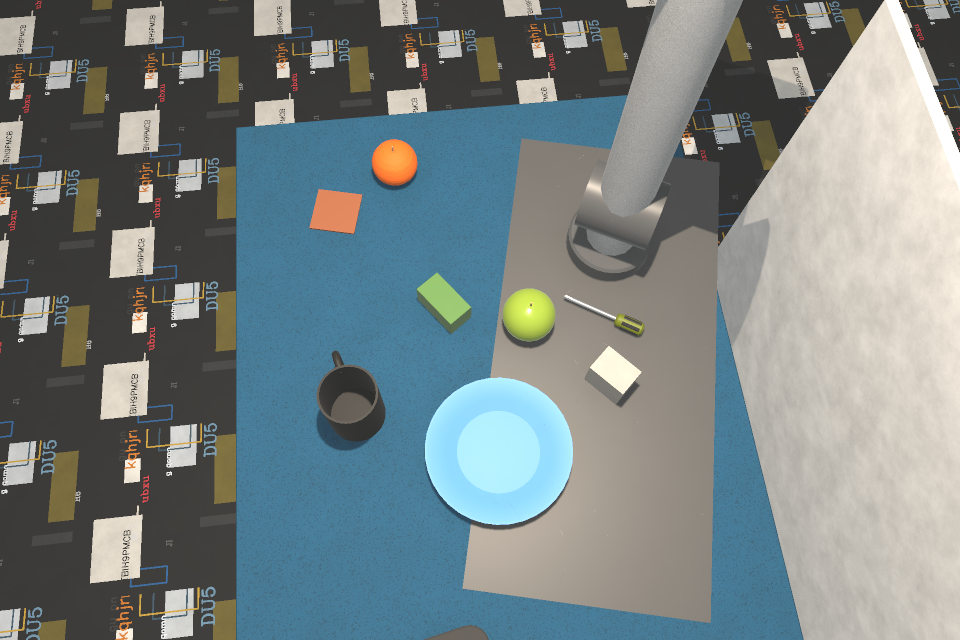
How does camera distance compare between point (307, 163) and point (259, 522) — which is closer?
point (259, 522)

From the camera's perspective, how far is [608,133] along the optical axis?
125.9 centimetres

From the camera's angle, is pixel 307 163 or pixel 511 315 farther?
pixel 307 163

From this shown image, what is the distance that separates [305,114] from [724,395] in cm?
166.2

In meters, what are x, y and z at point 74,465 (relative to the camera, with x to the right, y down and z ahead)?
(-1.007, 0.361, 1.923)

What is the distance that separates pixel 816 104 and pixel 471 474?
0.92 metres

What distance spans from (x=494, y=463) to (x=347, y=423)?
21.4cm

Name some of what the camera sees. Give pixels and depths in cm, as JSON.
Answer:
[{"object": "mug", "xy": [351, 401], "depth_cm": 108.2}, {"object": "plate", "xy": [498, 451], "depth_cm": 106.0}]

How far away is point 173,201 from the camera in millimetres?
2201

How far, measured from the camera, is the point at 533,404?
3.527 feet

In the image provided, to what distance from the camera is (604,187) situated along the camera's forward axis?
3.321 feet

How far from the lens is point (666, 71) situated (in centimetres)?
76.4

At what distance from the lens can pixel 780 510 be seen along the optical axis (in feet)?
5.61

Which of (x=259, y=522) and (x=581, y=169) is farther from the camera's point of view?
(x=581, y=169)

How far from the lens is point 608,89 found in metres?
2.37

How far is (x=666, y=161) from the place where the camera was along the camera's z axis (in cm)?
91.8

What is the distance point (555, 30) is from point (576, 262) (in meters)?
1.54

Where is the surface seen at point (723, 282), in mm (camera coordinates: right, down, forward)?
(600, -92, 1910)
